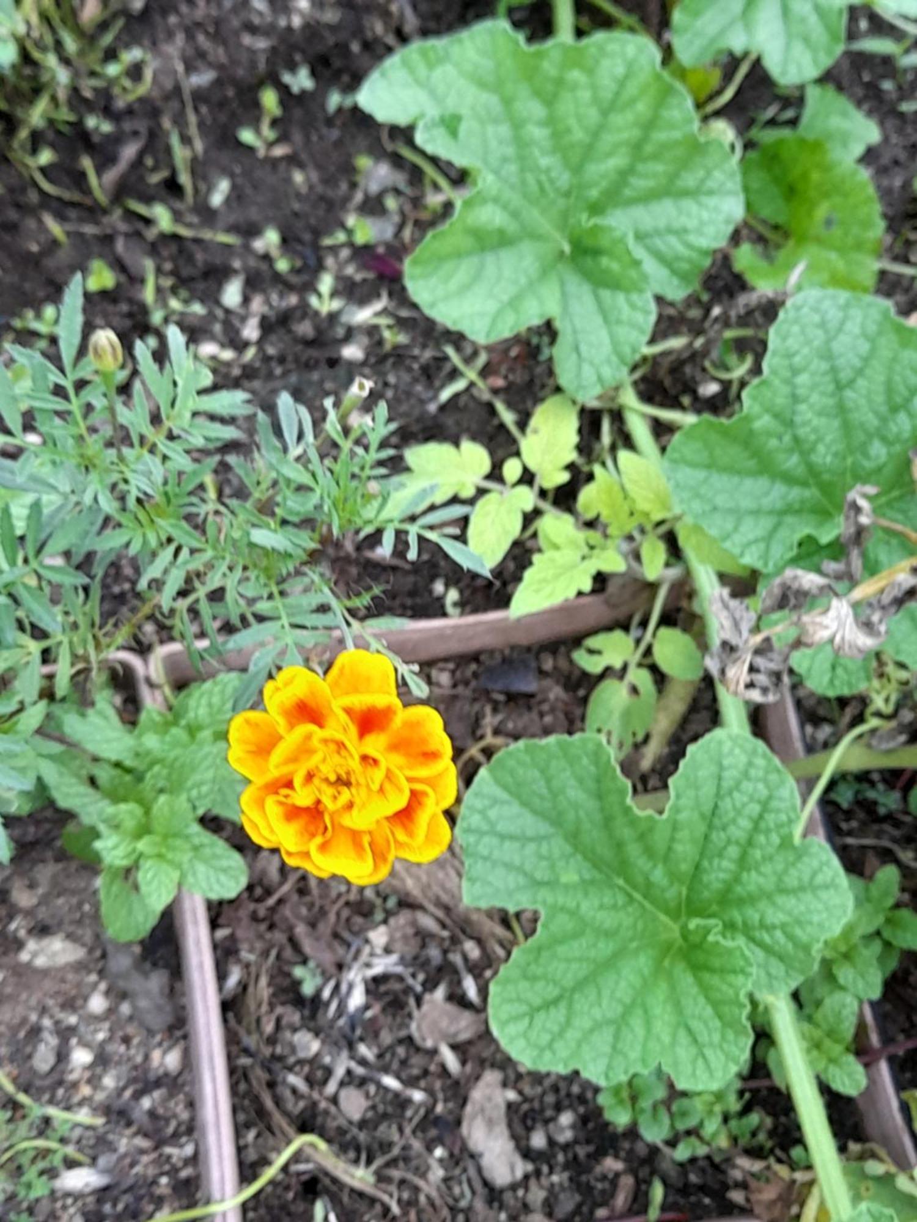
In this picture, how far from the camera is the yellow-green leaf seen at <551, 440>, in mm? Roughly 532 millimetres
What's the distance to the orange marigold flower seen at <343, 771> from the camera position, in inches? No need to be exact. Roughly 15 inches
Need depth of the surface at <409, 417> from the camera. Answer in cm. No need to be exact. Roughly 55 centimetres
